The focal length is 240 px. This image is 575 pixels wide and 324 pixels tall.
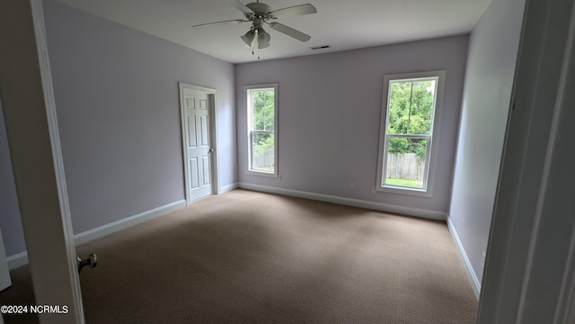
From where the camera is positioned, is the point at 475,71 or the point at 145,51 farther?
the point at 145,51

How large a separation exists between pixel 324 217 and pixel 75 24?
3.89 m

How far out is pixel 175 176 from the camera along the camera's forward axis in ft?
13.1

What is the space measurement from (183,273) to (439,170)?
3.62 metres

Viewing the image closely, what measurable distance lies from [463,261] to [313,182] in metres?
2.54

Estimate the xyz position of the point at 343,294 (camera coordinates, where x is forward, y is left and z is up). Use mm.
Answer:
(2086, -480, -1132)

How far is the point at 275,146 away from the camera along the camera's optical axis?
487 cm

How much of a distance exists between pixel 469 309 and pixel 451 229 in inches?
60.8

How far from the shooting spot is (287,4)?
2.51m

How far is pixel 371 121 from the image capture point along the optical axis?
13.0ft

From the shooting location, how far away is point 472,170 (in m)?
2.52

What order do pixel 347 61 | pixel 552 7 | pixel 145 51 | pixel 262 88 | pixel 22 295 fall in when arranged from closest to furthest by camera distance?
pixel 552 7 → pixel 22 295 → pixel 145 51 → pixel 347 61 → pixel 262 88

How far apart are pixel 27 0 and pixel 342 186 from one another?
422 cm

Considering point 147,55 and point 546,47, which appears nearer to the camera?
point 546,47

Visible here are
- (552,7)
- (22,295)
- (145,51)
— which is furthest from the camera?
(145,51)

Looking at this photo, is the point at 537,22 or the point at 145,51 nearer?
the point at 537,22

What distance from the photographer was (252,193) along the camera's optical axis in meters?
5.07

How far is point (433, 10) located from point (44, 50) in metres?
3.21

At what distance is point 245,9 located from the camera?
2127mm

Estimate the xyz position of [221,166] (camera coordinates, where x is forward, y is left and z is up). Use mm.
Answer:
(4918, 1330, -81)

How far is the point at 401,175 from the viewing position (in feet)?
12.9

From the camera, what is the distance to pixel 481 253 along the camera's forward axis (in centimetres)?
207

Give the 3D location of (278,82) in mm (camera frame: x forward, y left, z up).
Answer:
(4645, 162, 1512)
